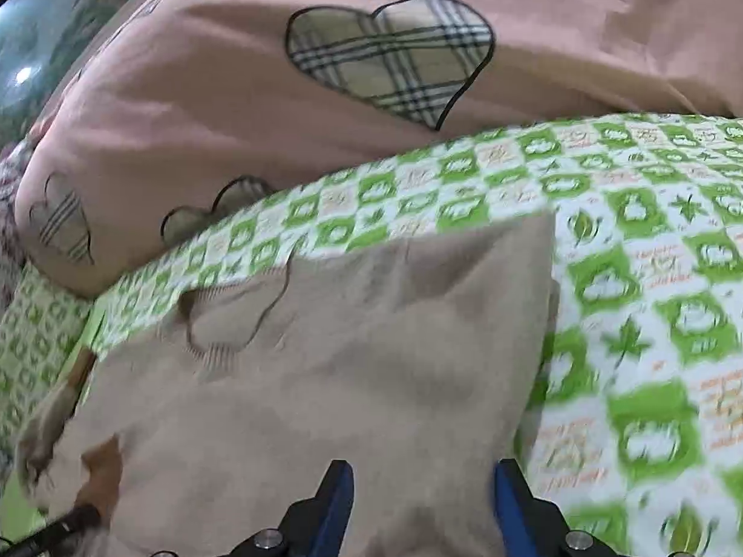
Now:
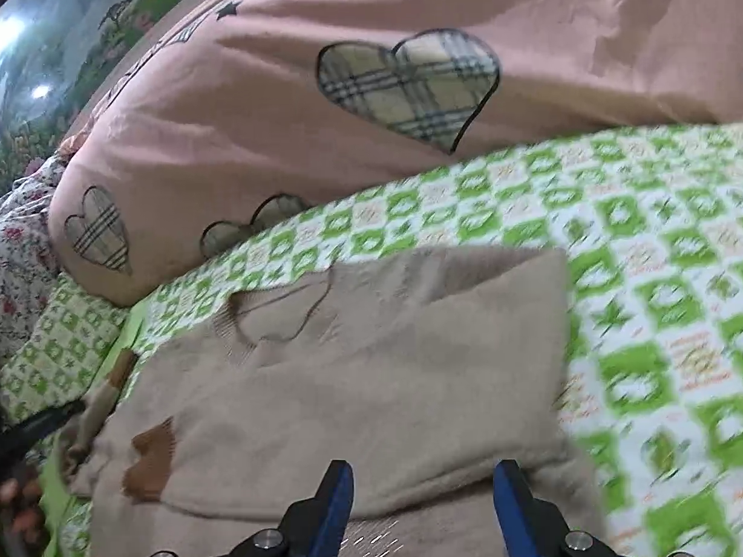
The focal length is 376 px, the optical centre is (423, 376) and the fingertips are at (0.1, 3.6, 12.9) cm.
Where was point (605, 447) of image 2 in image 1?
[613, 523]
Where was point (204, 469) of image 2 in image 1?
[152, 495]
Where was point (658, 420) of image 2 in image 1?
[682, 490]
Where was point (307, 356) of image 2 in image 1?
[256, 370]
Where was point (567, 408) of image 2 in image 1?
[568, 467]
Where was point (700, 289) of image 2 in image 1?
[735, 312]
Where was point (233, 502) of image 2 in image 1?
[180, 535]
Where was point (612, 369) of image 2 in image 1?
[625, 416]
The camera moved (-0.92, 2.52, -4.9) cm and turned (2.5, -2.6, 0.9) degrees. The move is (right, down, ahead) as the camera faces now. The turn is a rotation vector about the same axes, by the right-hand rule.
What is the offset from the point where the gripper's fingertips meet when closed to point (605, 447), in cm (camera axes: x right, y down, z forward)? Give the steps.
In image 1: (613, 523)
Lens distortion: too large to triangulate
Depth ~ 16.3 cm
Right of the camera ~ 8.7 cm
Down from the camera ~ 3.4 cm
Offset = (right, down, depth) - fingertips = (8.7, 3.4, 16.3) - (0.1, 3.6, 12.9) = (8.6, -0.2, 3.4) cm
Between the fingers? no
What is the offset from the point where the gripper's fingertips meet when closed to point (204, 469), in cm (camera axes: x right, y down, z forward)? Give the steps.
In image 1: (152, 495)
Lens distortion: too large to triangulate
Depth ~ 25.8 cm
Right of the camera ~ -17.6 cm
Down from the camera ~ 7.4 cm
Offset = (right, down, depth) - fingertips = (-17.6, 7.4, 25.8) - (0.1, 3.6, 12.9) = (-17.7, 3.8, 12.9) cm
Between the fingers? no
